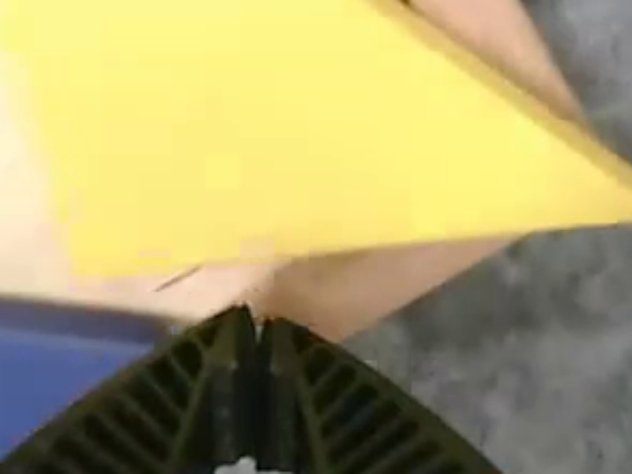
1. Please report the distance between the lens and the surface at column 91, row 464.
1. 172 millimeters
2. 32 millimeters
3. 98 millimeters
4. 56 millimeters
3
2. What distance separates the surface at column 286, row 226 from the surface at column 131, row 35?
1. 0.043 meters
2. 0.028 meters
2
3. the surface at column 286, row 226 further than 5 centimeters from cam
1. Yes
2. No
1
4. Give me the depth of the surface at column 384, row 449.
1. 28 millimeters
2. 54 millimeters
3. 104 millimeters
3
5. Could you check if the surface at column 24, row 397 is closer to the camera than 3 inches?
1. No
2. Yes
1
